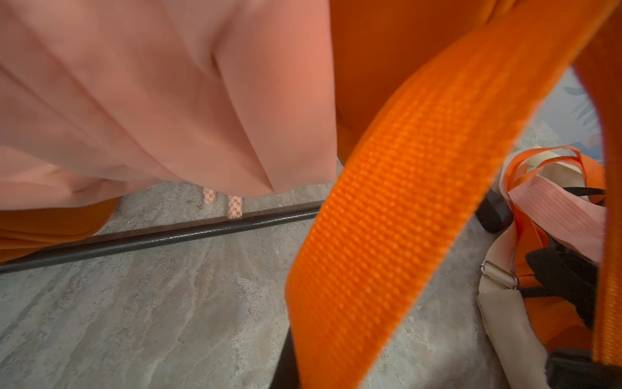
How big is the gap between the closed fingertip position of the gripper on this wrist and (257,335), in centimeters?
13.2

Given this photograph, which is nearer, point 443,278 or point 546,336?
point 546,336

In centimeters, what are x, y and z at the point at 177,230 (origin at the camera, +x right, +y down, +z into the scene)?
(-13.0, 3.1, 21.9)

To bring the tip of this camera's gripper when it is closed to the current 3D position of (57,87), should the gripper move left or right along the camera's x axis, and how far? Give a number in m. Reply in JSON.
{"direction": "left", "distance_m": 0.059}

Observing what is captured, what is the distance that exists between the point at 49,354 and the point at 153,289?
7.5 centimetres

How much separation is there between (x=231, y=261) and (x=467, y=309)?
0.268m

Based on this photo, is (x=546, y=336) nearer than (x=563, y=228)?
Yes

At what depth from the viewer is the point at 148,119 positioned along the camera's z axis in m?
0.063

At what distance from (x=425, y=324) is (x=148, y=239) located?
0.293 m

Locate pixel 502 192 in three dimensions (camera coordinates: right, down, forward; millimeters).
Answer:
(285, -8, 316)

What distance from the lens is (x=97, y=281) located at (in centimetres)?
19.6

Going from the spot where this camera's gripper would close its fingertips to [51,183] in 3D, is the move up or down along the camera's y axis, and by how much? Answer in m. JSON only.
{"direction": "up", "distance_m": 0.056}

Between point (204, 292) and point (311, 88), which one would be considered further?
point (204, 292)

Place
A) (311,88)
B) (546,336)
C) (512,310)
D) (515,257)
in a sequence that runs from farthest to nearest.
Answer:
(515,257)
(512,310)
(546,336)
(311,88)

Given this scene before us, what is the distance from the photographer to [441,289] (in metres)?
0.253

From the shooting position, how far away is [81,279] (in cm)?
19.4

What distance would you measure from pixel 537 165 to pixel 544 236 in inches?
5.78

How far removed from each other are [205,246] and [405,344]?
0.223 metres

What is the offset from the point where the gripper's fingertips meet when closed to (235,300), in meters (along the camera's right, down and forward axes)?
(-0.068, 0.042, 0.114)

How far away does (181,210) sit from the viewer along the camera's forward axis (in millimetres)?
239

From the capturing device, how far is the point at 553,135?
0.468 meters

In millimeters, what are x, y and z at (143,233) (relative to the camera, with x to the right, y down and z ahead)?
(-166, 33, 221)

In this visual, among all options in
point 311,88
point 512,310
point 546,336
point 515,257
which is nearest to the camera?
point 311,88

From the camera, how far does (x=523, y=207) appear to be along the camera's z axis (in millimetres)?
262

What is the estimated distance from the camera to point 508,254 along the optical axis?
0.277 meters

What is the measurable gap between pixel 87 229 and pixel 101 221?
0.016 meters

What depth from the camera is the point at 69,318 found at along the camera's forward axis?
181 mm
